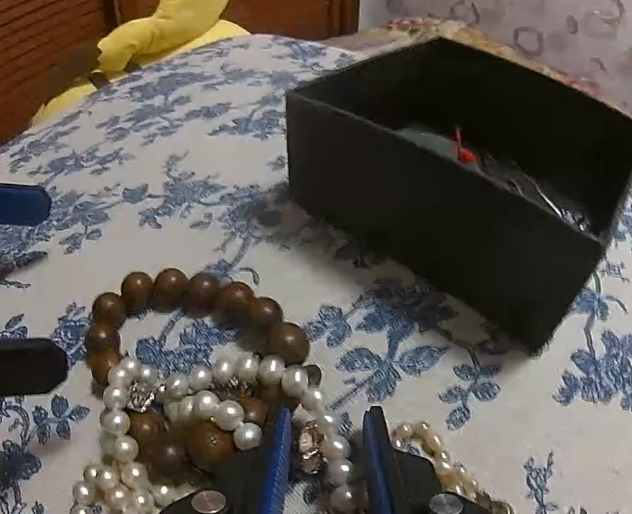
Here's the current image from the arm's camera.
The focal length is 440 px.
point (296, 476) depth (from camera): 0.117 metres.
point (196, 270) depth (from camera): 0.175 metres.
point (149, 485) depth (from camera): 0.112 metres.
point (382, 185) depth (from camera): 0.156 metres.
